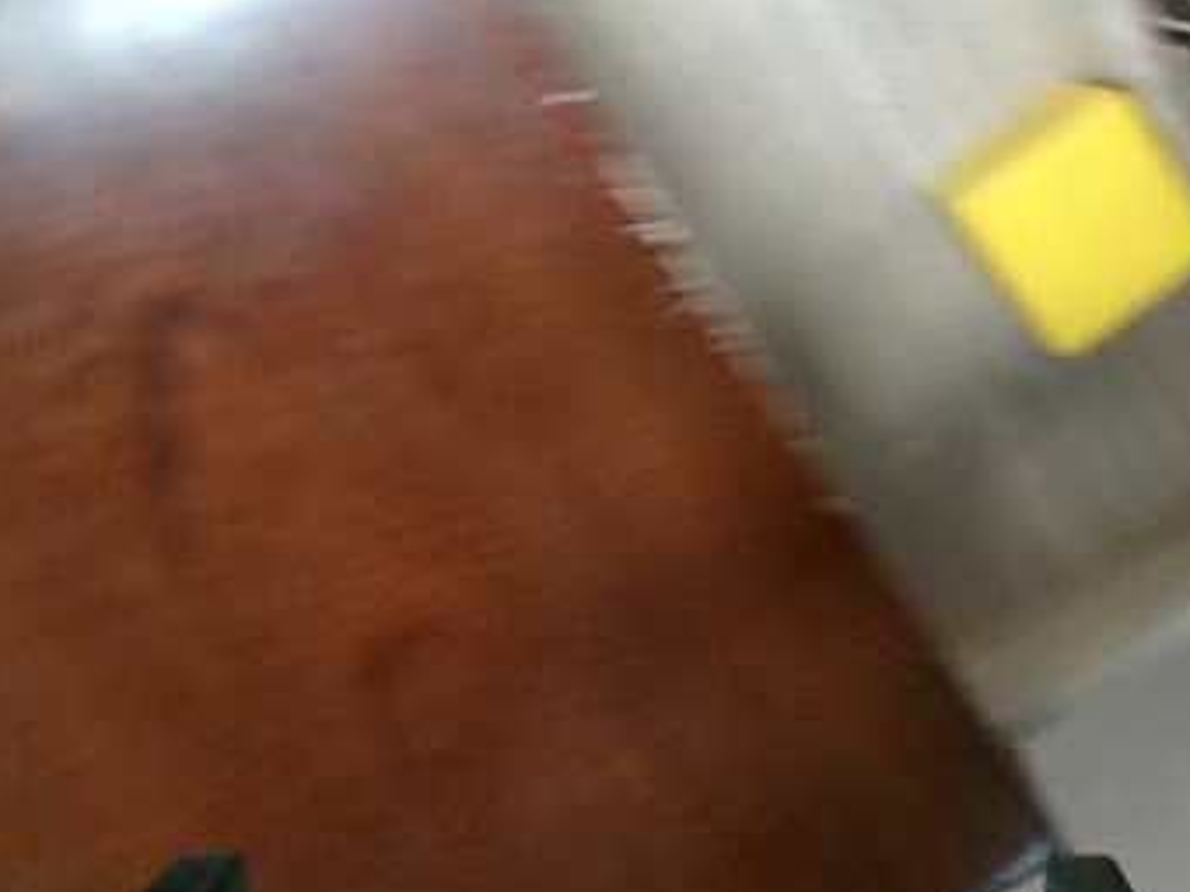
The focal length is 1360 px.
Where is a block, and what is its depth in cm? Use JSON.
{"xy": [1086, 222], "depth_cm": 33.3}
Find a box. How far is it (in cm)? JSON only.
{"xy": [225, 425], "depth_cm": 29.5}
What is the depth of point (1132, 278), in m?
0.337
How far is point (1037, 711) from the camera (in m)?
0.377
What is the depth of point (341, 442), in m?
0.297
